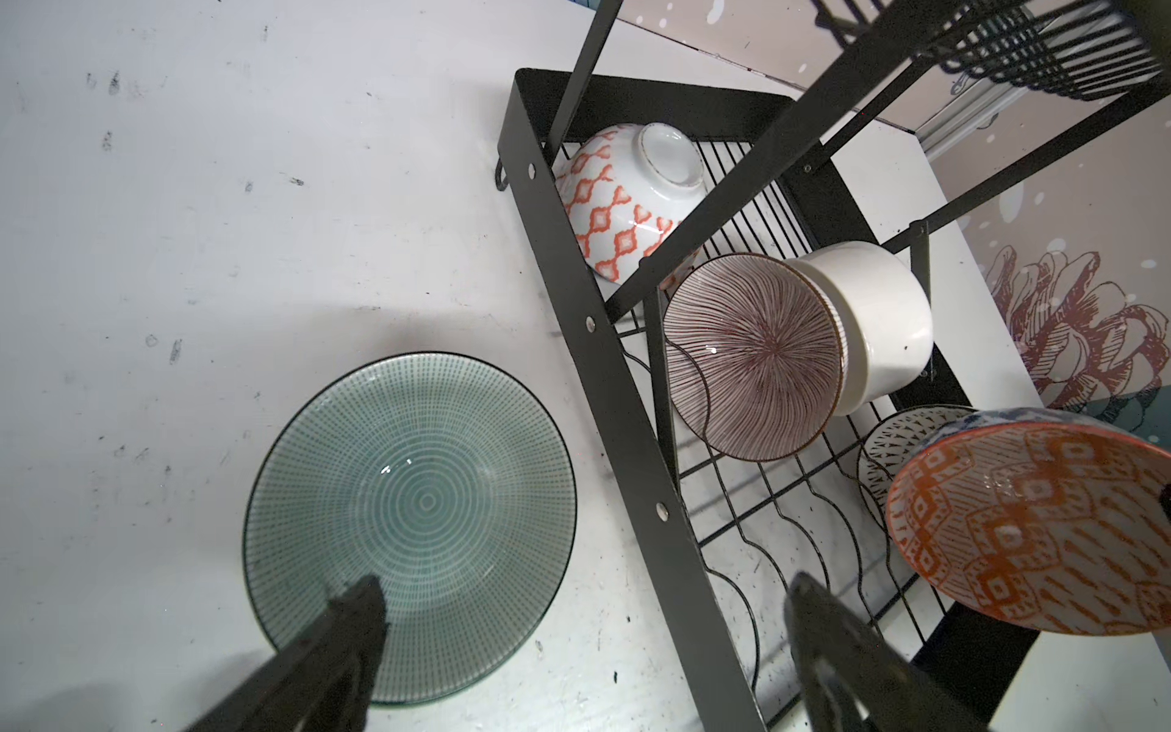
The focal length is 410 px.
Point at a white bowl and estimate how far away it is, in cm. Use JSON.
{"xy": [872, 288], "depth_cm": 24.4}
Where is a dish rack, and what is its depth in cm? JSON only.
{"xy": [734, 522], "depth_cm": 26.5}
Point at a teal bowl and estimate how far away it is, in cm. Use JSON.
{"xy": [416, 476], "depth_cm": 19.0}
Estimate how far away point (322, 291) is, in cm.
23.0
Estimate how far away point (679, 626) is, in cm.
20.4
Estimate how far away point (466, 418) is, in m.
0.191
